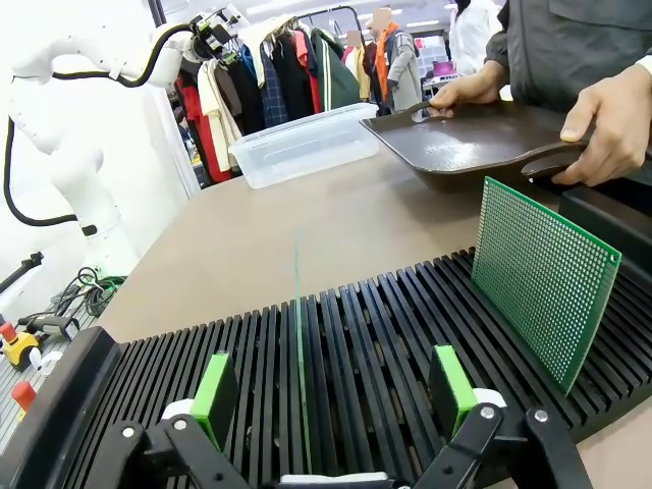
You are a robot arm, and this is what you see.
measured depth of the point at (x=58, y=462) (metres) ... 0.165
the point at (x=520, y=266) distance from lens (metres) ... 0.188
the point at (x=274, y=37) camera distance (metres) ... 1.739
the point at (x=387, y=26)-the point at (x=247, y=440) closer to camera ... point at (x=247, y=440)
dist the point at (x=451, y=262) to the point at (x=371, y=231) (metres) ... 0.150
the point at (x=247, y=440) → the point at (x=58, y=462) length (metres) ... 0.139
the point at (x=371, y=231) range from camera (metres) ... 0.413
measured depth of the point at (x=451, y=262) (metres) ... 0.274
